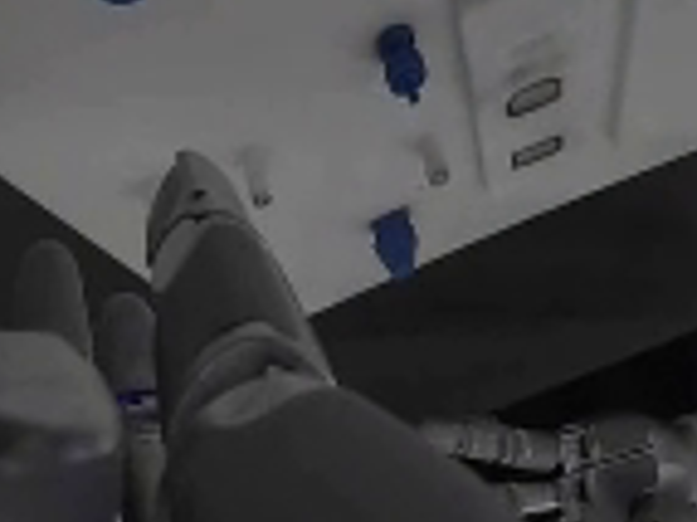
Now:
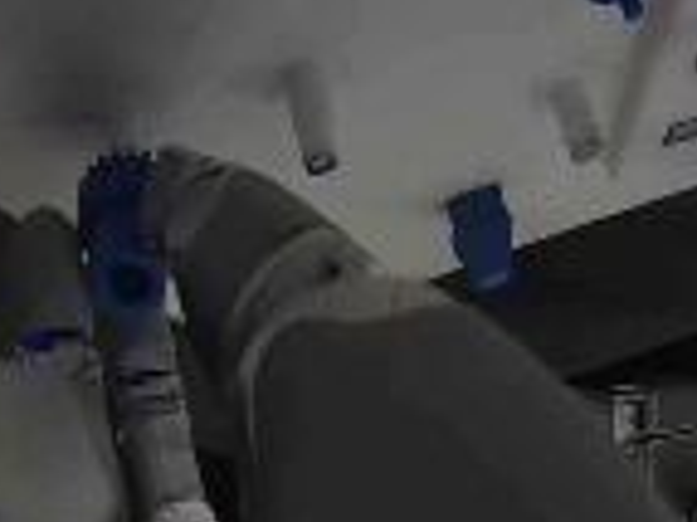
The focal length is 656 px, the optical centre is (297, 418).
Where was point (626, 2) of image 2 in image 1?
[411, 95]
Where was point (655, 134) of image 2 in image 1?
[502, 162]
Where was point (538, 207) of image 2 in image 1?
[439, 226]
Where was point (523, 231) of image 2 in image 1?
[430, 247]
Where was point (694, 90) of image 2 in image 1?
[517, 129]
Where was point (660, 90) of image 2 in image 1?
[489, 133]
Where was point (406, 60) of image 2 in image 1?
[311, 137]
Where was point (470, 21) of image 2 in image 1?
[344, 111]
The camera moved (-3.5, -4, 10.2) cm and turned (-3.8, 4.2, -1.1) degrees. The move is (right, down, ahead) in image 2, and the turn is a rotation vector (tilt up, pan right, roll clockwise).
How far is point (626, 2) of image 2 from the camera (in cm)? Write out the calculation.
Match in image 1: (411, 95)
Lens distortion: too large to triangulate
Estimated depth: about 10.1 cm
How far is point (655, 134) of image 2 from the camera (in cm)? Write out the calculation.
Match in image 1: (502, 162)
Lens distortion: too large to triangulate
Estimated depth: about 17.7 cm
